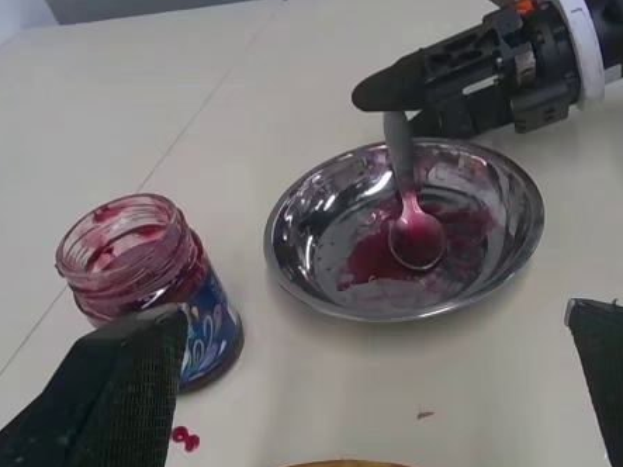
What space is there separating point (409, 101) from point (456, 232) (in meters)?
0.07

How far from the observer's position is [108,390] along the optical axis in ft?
0.22

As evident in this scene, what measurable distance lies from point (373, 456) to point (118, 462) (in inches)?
6.31

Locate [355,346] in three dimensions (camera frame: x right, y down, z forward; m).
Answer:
(0.020, 0.053, 0.254)

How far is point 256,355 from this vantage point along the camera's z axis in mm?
263

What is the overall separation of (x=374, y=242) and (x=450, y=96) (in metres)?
0.08

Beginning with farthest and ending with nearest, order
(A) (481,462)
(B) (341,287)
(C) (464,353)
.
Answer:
(B) (341,287) → (C) (464,353) → (A) (481,462)

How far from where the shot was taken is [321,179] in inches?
12.52

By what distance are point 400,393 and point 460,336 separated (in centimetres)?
3.9

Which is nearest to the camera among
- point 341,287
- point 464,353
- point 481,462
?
point 481,462

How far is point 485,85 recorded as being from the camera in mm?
282

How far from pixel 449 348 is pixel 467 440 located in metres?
0.04

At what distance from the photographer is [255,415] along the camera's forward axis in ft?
0.78

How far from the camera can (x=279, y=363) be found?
0.26 meters

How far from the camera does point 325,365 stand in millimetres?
250

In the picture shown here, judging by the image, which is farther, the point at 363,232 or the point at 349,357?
the point at 363,232

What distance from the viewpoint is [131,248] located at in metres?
0.24

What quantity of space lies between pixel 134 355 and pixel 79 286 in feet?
0.49

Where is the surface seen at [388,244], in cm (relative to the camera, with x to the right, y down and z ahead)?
(4.1, 0.6, 29.5)

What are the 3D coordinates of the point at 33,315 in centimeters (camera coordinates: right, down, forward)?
(-16.0, 4.8, 32.3)

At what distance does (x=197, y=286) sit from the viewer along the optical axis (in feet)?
0.76

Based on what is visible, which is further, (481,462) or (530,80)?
(530,80)

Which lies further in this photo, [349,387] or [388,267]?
[388,267]
